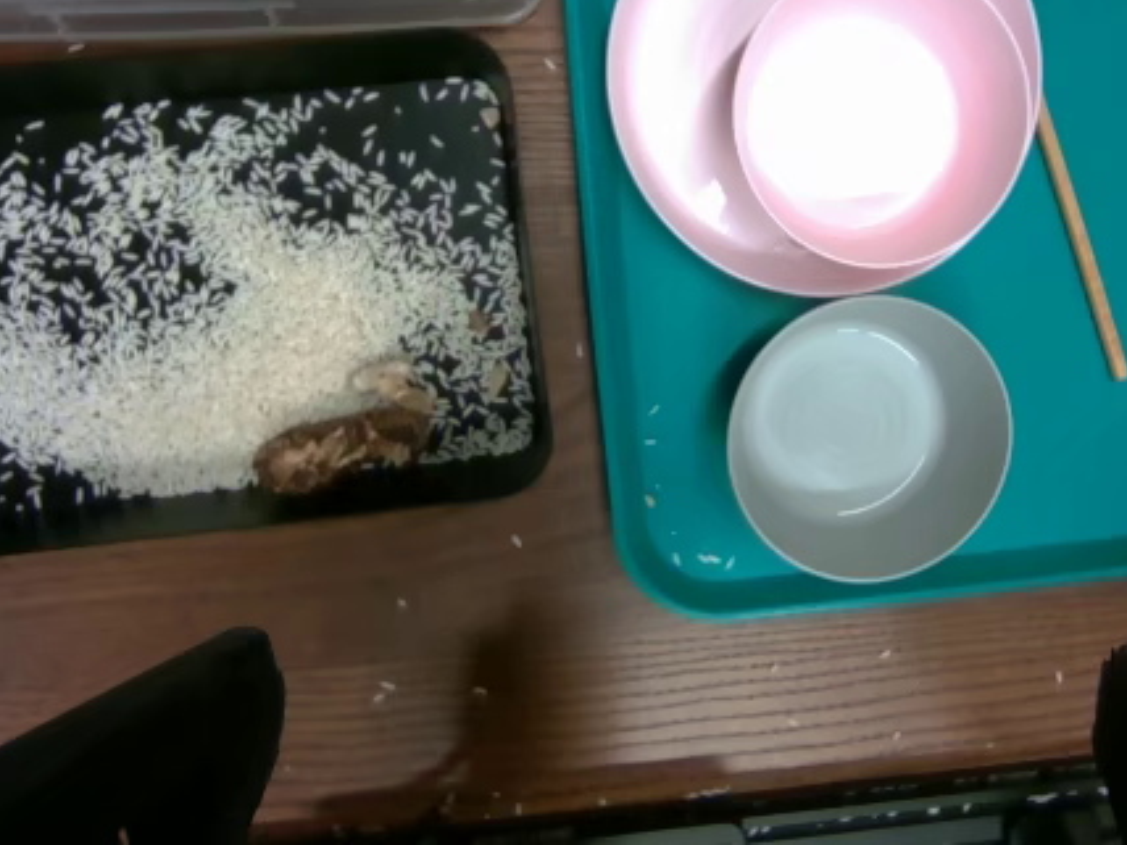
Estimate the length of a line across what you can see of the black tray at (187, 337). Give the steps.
Real size ≈ 20.1 cm
Opposite edges: (160, 57), (206, 531)
Size in the image = sqrt((206 - 160)^2 + (531 - 57)^2) = 476 px
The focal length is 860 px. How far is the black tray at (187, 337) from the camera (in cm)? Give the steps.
Distance = focal length * real size / size in the image = 860 * 20.1 / 476 = 36.3 cm
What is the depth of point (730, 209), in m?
0.37
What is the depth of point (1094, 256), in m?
0.40
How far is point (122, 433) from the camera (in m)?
0.37
